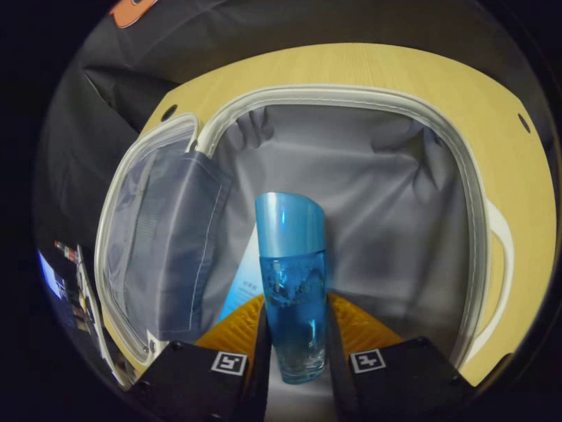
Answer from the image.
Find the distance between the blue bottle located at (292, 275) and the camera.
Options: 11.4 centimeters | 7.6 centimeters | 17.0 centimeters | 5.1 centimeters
11.4 centimeters
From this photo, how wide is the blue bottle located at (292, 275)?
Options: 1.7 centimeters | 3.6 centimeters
3.6 centimeters
